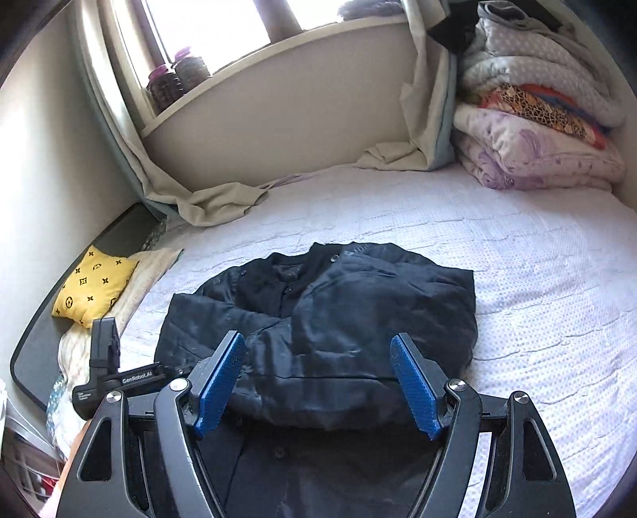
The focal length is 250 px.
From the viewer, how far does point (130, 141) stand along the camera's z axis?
2.379 feet

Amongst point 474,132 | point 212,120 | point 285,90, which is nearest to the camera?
point 474,132

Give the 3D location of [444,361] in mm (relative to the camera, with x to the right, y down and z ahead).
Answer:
(110, 75, 179)

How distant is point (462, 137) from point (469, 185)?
186mm

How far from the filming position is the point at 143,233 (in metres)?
1.047

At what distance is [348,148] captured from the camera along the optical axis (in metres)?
0.821

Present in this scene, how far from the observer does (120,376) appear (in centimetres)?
17.1

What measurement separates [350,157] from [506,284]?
0.739 meters

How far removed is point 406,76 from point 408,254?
691 mm

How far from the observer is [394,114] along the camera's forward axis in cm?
69.6

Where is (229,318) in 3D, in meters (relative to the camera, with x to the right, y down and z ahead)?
(-0.143, 0.077, 0.391)

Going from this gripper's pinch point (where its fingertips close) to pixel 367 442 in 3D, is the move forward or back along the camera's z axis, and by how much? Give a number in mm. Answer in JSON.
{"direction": "forward", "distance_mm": 65}

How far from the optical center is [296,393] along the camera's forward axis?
0.180 metres

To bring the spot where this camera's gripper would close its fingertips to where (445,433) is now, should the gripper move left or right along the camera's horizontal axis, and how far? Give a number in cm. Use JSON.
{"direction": "right", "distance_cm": 3.9}

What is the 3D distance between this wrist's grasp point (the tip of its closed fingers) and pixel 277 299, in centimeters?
30.5

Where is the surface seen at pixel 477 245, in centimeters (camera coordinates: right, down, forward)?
(27.9, -4.7, 35.1)

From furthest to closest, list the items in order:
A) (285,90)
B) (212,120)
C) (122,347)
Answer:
(212,120), (285,90), (122,347)

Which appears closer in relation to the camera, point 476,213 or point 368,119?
point 476,213

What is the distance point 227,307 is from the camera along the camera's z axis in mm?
415

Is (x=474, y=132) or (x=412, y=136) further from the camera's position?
(x=412, y=136)

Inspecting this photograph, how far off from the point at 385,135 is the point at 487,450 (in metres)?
0.910

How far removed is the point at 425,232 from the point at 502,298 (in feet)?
0.667

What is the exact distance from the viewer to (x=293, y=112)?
2.449 feet

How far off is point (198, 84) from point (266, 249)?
31.80 inches

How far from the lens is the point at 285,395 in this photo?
0.182m

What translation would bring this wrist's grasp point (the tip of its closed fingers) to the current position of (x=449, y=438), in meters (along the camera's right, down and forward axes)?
(0.036, 0.009, -0.080)

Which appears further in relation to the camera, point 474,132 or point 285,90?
point 285,90
